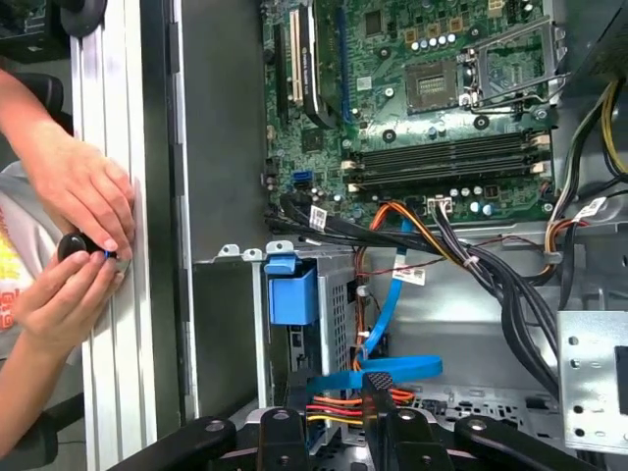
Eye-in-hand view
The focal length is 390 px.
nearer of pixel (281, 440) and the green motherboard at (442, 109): Pixel (281, 440).
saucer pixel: Not in view.
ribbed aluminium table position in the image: (109, 373)
